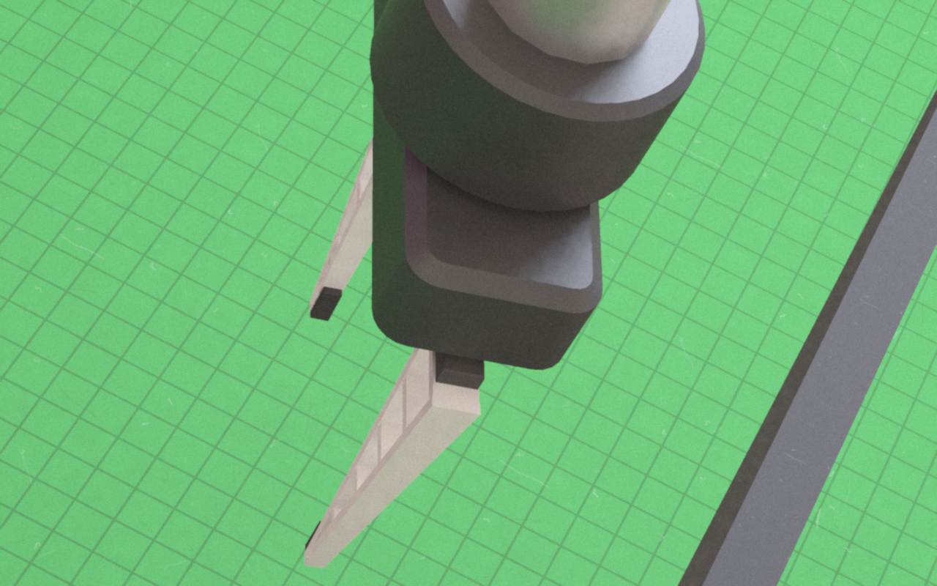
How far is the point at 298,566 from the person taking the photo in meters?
1.853

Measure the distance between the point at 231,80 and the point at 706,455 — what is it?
42.6 centimetres

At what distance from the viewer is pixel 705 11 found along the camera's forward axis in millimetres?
2240

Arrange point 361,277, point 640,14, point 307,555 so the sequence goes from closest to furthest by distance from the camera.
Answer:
point 640,14 → point 307,555 → point 361,277

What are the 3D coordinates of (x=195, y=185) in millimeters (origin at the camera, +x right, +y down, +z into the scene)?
(-185, -73, 2023)

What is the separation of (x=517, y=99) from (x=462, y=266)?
0.144 feet

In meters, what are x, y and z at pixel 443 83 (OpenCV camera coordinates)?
(-0.006, -0.048, 0.690)

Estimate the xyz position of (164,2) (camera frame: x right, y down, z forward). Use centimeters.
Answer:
(-21.6, -20.6, 212.0)

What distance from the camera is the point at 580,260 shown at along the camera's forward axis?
71.2 cm

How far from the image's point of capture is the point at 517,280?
2.305ft

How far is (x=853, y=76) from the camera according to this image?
223.3cm

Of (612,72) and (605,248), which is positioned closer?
(612,72)

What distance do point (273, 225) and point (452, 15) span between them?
1339mm

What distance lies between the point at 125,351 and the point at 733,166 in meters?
0.486

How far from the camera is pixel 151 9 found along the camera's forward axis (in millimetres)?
2113

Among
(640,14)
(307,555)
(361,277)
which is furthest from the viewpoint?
(361,277)

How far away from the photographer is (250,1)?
214.0cm

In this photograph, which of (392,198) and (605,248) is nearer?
(392,198)

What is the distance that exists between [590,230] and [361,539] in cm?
117.4

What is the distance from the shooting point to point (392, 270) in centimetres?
70.8

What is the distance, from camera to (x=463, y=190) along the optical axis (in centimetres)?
71.2

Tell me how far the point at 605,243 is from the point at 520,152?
1384 mm

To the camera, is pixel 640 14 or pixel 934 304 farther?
pixel 934 304
